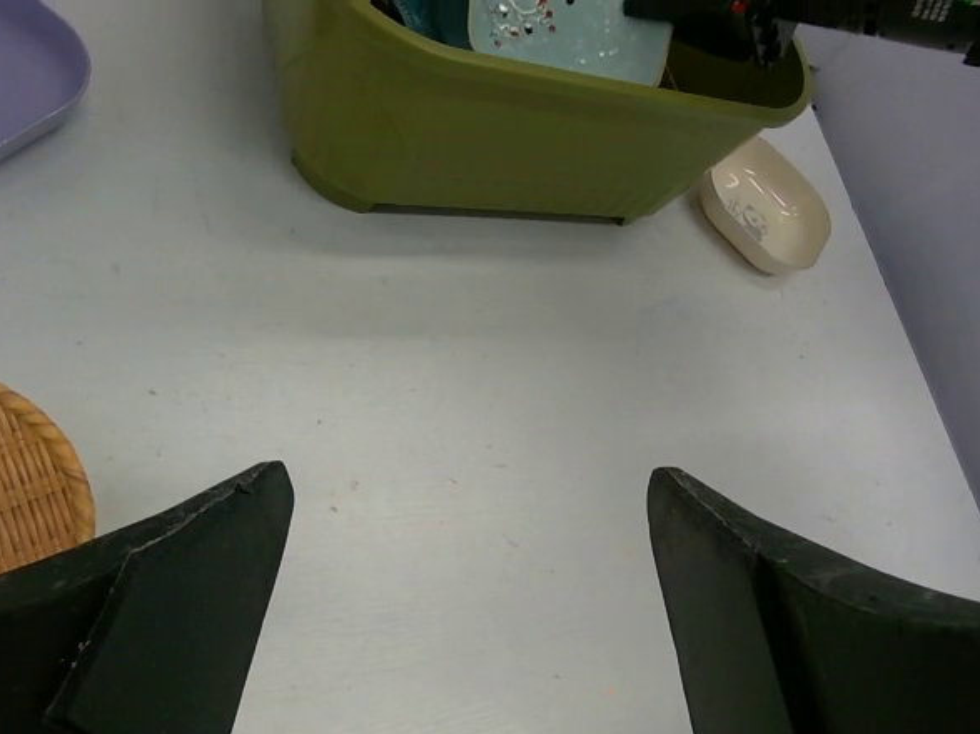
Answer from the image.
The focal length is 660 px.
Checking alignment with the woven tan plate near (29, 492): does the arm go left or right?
left

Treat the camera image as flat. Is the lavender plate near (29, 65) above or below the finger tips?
Above

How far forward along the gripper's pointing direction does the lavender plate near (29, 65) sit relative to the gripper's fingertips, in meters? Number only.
0.330

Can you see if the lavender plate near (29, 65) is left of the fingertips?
Yep

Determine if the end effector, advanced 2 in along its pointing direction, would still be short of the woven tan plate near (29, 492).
Yep

